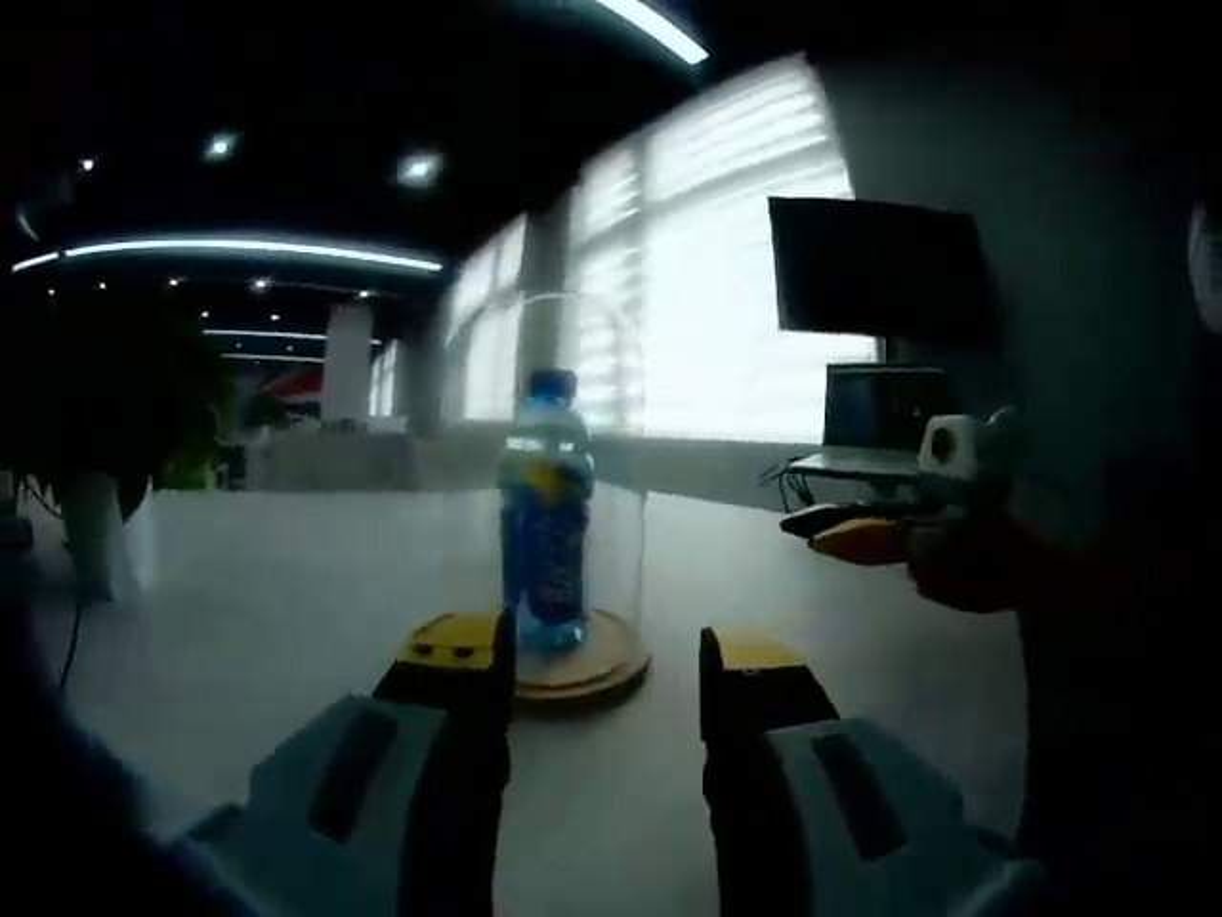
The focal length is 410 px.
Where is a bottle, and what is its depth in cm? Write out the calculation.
Pixel: (545, 476)
Endpoints: (503, 509), (587, 509)
Span in the image = 587 - 503 = 84 px
True span: about 6.1 cm
Distance from the camera = focal length * true span / span in the image = 410 * 6.1 / 84 = 29.8 cm
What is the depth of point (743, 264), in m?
1.512
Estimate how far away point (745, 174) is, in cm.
146.8
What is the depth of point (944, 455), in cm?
23.8
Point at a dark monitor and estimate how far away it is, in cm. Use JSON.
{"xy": [871, 268], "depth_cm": 79.4}
